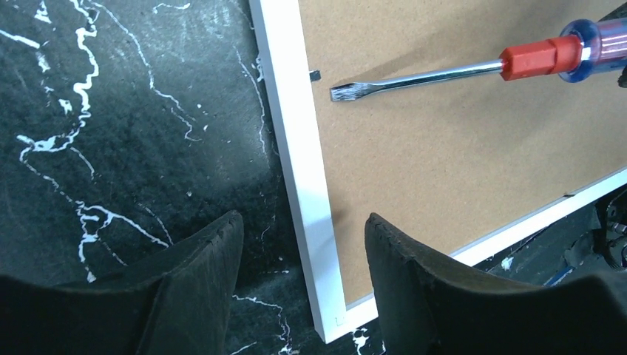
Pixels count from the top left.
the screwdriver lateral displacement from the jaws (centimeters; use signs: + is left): -10.6
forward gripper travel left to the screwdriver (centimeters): 3.3
